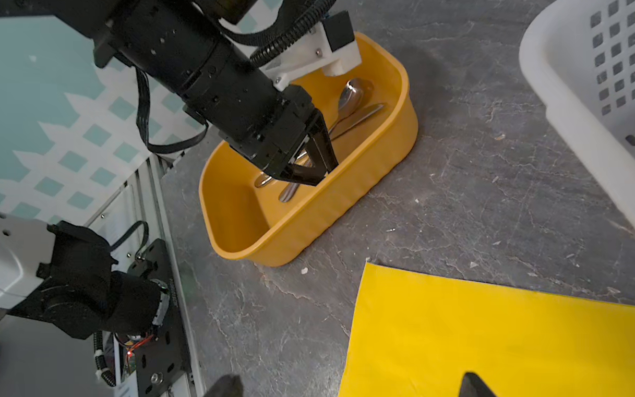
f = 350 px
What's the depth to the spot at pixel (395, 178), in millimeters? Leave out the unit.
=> 345
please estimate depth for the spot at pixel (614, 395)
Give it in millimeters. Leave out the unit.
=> 190
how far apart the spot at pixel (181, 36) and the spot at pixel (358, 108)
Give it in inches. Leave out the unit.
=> 8.7
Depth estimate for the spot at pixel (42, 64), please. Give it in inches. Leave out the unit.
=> 21.3
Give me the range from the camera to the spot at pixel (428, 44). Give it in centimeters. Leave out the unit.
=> 39.8
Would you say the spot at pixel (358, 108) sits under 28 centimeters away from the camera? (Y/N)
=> N
